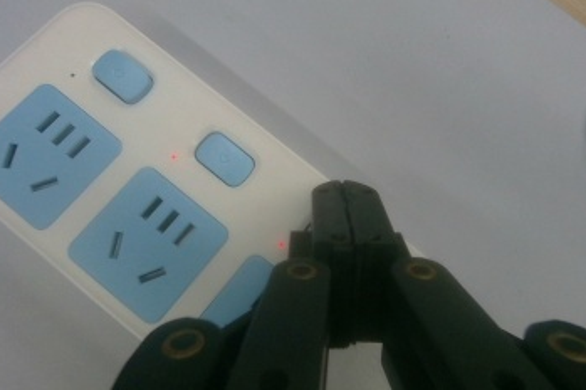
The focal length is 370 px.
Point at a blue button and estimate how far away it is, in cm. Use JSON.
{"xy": [121, 74], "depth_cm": 11.5}
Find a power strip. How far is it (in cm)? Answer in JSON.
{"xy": [120, 165], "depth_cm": 11.0}
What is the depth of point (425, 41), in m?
0.16
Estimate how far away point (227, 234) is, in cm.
10.8
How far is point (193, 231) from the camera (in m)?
0.11
